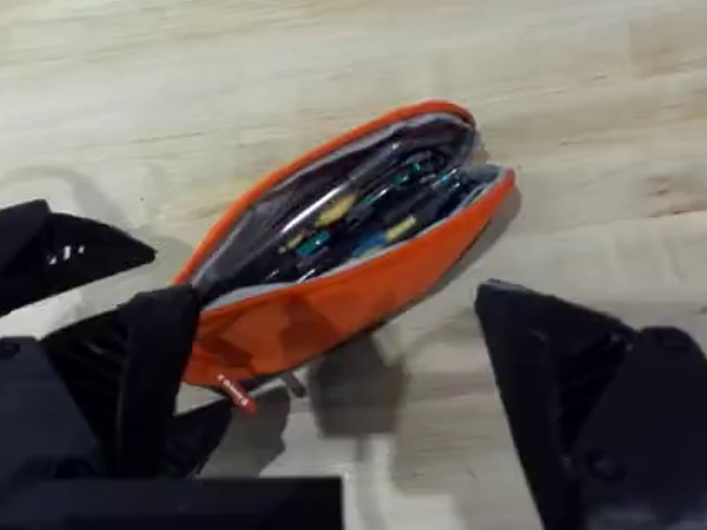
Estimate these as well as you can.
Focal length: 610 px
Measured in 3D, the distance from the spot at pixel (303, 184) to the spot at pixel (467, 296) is 12.8 centimeters.
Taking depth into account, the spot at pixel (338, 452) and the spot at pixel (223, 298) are 13.6 centimeters apart.
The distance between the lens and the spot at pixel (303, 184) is 33.5 centimeters.
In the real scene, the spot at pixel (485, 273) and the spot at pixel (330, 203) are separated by 11.1 centimeters, point to point.
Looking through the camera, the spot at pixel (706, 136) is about 38.5 centimeters away.
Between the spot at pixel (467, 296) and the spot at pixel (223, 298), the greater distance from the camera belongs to the spot at pixel (467, 296).
